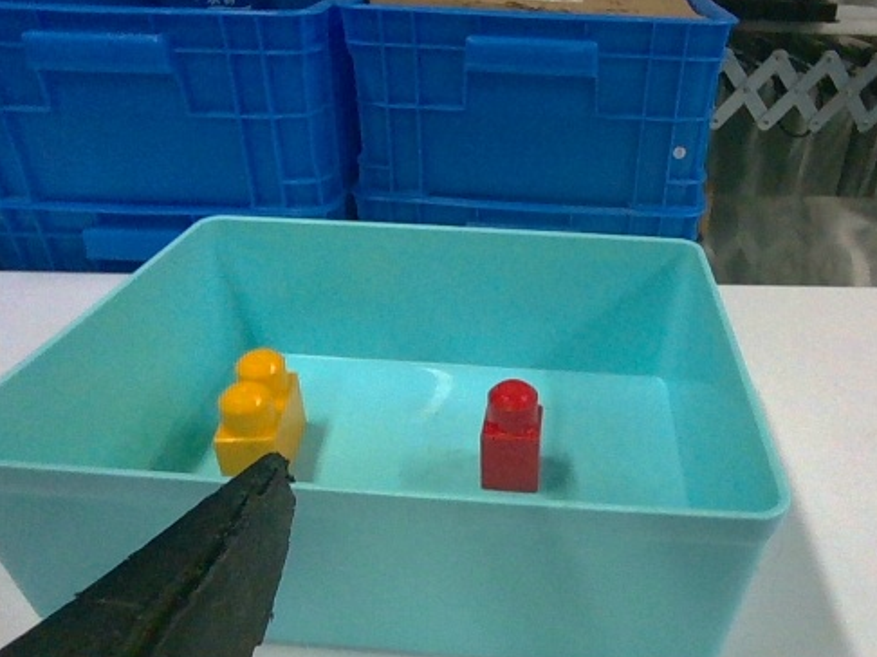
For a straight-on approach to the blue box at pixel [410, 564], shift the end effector 0.055 m to the left and 0.138 m down.
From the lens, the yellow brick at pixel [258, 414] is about 0.354 m away.
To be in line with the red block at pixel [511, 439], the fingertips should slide 0.023 m to the left.
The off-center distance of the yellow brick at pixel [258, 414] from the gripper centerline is 0.146 m to the left.
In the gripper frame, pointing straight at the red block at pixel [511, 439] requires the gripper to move down.
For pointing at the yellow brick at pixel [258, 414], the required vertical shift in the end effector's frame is down.
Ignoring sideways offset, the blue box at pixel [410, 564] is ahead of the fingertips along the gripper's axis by 0.106 m.
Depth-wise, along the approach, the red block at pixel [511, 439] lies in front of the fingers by 0.207 m.
